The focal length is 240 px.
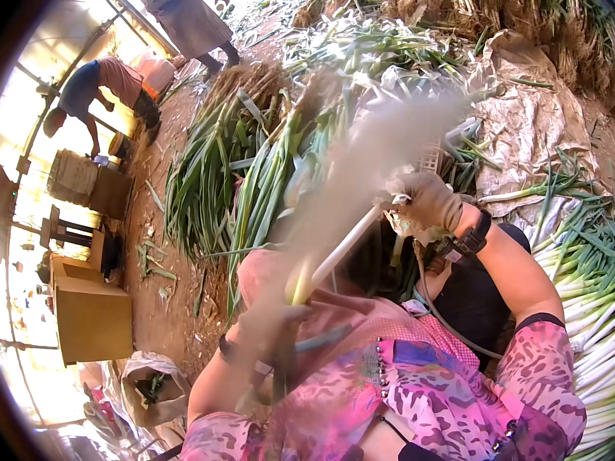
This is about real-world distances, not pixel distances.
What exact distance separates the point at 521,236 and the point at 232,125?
1002 millimetres

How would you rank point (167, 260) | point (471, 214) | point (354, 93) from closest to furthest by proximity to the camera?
point (471, 214) < point (354, 93) < point (167, 260)

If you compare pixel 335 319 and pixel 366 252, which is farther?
pixel 366 252

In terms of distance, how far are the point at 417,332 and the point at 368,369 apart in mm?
185

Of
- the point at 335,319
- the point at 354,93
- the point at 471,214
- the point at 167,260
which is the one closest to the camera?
the point at 471,214

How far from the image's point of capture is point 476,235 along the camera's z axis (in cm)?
27.2

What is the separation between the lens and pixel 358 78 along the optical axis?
0.726 metres

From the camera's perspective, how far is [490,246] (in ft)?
0.852

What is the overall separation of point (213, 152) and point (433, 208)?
0.769 meters

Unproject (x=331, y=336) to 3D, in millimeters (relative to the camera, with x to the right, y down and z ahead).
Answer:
(46, 222, 456)

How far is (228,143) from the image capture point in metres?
0.829

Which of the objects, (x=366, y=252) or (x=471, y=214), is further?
(x=366, y=252)

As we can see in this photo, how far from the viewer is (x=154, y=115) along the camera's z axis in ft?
6.129

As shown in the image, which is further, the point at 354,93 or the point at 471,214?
the point at 354,93

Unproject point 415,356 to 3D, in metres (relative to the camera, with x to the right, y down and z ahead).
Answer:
(0.168, 0.204, 0.311)

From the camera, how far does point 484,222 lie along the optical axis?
270mm

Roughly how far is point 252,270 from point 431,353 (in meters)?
0.404

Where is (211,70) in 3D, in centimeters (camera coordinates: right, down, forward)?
(-101.6, -158.0, 183.3)

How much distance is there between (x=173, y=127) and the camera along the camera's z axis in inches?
71.31

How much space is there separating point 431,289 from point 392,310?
18.0 centimetres

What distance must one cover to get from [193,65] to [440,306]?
3635 mm

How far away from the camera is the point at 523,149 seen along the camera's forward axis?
2.359ft

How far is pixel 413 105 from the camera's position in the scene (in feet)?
2.807
